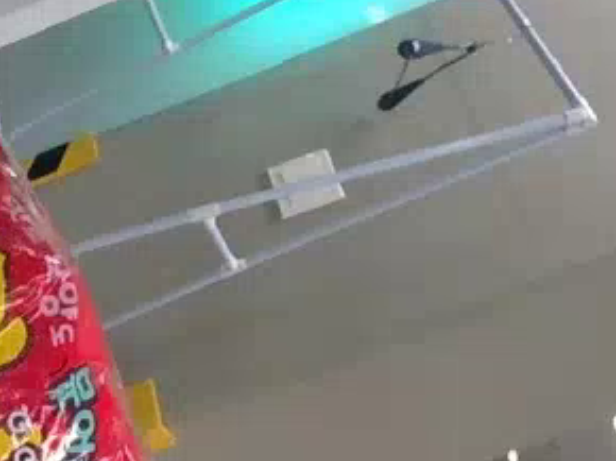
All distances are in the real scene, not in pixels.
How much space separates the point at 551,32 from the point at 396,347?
0.688 metres

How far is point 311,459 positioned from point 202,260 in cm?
48.1

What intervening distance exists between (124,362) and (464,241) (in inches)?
24.51

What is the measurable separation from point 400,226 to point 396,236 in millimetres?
22

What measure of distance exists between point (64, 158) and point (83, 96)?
0.135 metres

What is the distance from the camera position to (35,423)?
171 millimetres

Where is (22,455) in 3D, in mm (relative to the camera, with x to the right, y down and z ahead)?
(-61, 48, 170)

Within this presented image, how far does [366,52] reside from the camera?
68.78 inches

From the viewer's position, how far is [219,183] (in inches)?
64.59

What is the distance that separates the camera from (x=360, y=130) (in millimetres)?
1634

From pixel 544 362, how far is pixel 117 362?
2.609 feet

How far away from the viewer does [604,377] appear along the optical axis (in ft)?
5.820

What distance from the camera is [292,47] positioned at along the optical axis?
180.4 centimetres

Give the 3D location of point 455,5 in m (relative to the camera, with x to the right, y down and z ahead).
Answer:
(0.283, -0.439, 1.769)

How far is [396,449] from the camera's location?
69.80 inches

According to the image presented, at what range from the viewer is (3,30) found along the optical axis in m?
0.375

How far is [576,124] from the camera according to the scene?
4.220 ft

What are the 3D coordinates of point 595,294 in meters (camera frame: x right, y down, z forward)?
(0.475, 0.111, 1.470)
